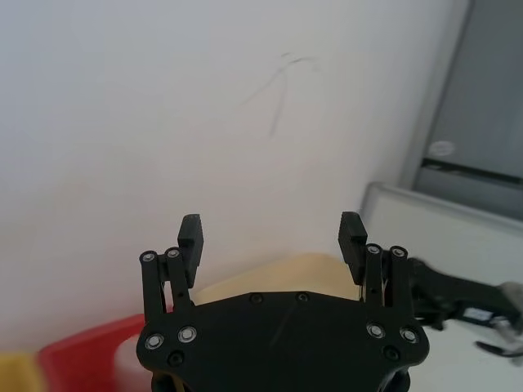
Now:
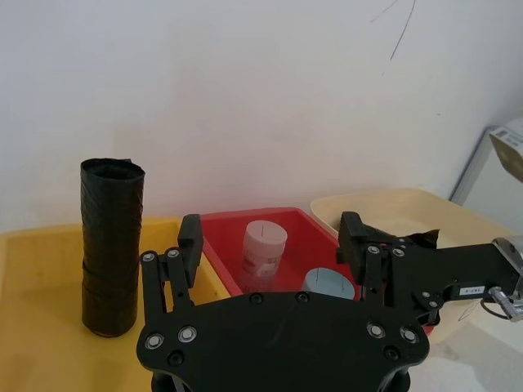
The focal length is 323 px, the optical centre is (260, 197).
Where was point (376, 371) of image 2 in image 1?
on the gripper
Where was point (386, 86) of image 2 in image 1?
[272, 160]
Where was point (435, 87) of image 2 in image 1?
[320, 156]
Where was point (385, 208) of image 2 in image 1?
[287, 275]
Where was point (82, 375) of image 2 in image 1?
out of view
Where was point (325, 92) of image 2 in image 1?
[209, 171]
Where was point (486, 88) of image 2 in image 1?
[365, 153]
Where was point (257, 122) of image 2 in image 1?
[130, 210]
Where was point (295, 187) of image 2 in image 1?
hidden
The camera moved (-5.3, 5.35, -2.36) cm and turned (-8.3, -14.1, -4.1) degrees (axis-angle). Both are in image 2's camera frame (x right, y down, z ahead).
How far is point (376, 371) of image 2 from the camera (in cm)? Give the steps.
In image 1: it moves with the camera, so can't triangulate
Estimated depth ≈ 9.4 cm
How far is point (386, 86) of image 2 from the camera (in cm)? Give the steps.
In image 1: (272, 160)
Lens distortion: small
Without the rotation = (272, 160) rotated by (8.3, 14.1, 4.1) degrees = (360, 113)
Shift in y = 113 - 86 = 27 px
Pixels from centre = 113 - 197 = -84 px
Depth = (focal length * move down - pixels from centre * move ahead) / shift = (323 * 5.35 - (-84) * (-2.36)) / 27 = (1728.05 - 198.24) / 27 = 1529.81 / 27 = 56.7 cm
